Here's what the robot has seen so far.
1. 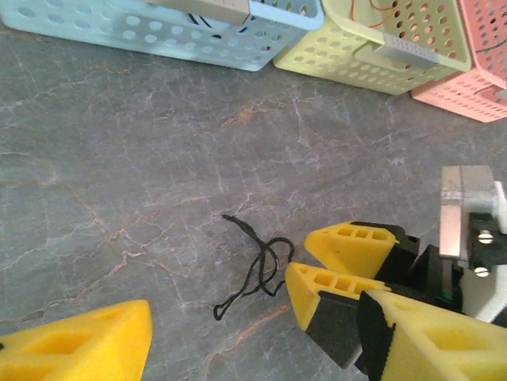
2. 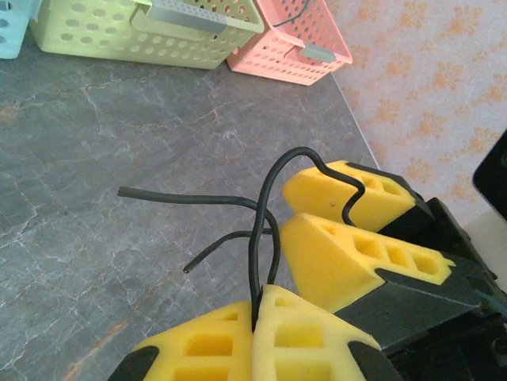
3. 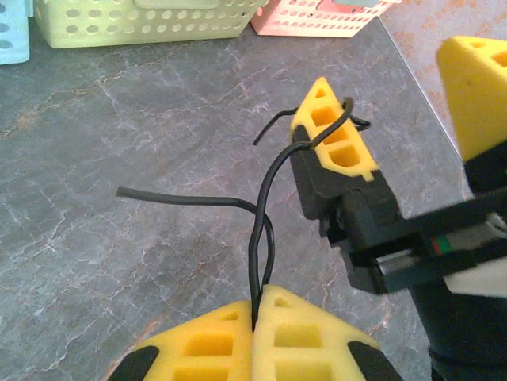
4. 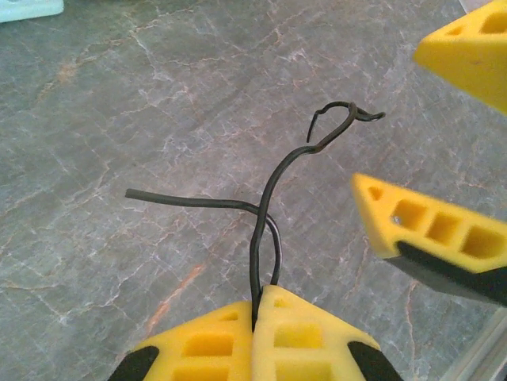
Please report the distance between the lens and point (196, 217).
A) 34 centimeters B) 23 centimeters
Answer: B) 23 centimeters
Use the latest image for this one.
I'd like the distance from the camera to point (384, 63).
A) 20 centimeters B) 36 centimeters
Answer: B) 36 centimeters
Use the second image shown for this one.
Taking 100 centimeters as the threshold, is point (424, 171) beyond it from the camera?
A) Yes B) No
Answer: B) No
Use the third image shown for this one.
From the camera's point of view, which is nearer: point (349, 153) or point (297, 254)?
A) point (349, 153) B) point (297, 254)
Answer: A) point (349, 153)
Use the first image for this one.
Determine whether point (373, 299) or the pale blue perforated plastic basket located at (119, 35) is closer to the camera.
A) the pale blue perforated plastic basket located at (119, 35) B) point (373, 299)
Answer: B) point (373, 299)
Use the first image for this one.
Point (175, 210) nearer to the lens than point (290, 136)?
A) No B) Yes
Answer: B) Yes
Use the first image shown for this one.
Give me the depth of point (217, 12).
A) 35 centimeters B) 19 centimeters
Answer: B) 19 centimeters
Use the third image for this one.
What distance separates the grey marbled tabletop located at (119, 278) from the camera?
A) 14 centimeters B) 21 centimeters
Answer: B) 21 centimeters
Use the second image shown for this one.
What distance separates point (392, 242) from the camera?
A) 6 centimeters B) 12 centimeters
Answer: B) 12 centimeters
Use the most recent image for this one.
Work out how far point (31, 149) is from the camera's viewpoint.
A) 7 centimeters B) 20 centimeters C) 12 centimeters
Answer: B) 20 centimeters
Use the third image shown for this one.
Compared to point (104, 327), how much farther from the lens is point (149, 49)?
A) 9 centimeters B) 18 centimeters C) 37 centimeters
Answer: A) 9 centimeters
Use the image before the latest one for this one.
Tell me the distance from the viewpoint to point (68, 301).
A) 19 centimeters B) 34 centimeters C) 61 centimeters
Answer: A) 19 centimeters
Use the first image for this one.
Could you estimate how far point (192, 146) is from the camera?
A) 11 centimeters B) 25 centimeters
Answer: B) 25 centimeters
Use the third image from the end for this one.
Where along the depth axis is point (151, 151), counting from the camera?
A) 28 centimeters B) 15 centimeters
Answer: A) 28 centimeters
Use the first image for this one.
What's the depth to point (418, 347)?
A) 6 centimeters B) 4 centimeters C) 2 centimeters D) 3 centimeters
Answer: A) 6 centimeters
